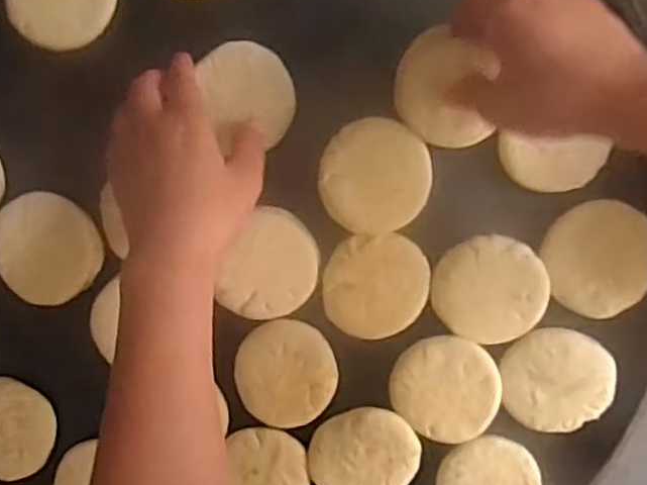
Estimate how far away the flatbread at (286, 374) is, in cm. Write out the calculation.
Edge pixels: (285, 319), (285, 430)
Real span: about 7.4 cm
Span in the image = 430 - 319 = 111 px
Focal length: about 760 px
Distance from the camera = focal length * real span / span in the image = 760 * 7.4 / 111 = 50.7 cm
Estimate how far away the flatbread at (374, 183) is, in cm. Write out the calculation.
Edge pixels: (372, 117), (372, 236)
Real span: about 7.5 cm
Span in the image = 236 - 117 = 119 px
Distance from the camera = focal length * real span / span in the image = 760 * 7.5 / 119 = 47.9 cm
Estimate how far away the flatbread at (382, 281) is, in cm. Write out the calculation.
Edge pixels: (322, 287), (430, 287)
Real span: about 7.0 cm
Span in the image = 430 - 322 = 108 px
Distance from the camera = focal length * real span / span in the image = 760 * 7.0 / 108 = 49.3 cm
